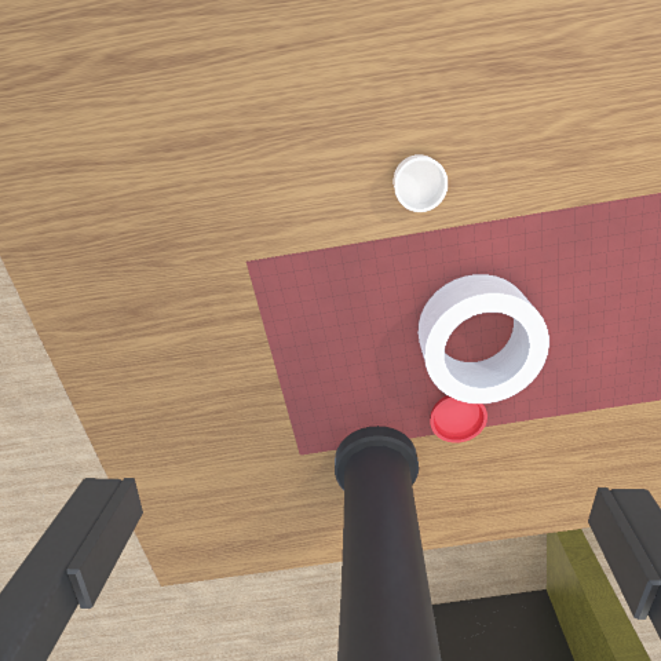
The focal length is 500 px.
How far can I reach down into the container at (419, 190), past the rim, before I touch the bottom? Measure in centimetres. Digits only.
2.0
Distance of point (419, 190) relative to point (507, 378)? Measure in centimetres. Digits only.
18.5
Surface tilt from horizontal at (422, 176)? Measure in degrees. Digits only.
0
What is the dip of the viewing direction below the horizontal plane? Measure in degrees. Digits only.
64
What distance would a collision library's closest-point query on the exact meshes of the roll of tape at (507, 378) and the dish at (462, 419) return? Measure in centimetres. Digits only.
1.5
